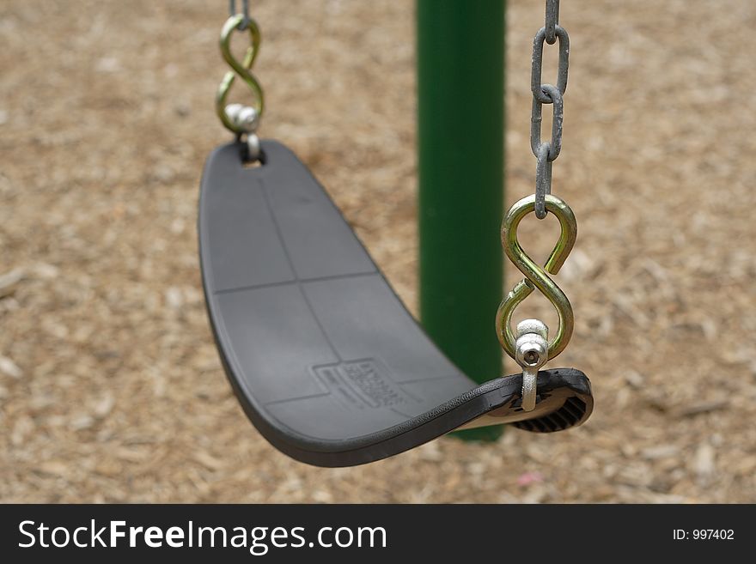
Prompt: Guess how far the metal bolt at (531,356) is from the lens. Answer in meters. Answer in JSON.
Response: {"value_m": 0.692}

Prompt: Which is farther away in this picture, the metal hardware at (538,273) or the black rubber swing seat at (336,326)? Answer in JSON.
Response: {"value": "black rubber swing seat"}

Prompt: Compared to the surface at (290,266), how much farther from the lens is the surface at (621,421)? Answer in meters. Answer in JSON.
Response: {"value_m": 0.220}

